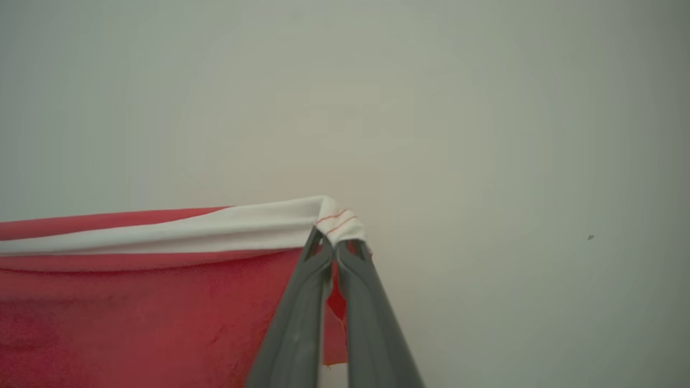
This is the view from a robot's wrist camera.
what depth is the point at [621, 47] at

25.0 cm

What's the distance from my viewpoint to the point at [626, 84]?

25.4 cm

What distance is there between the point at [626, 84] and the point at [623, 53]?

3.3 cm

Along the viewing direction, how far away is the point at [609, 28]?

24.7 cm

Checking: how far is the point at [623, 53] from my camera right now?

25.0 cm

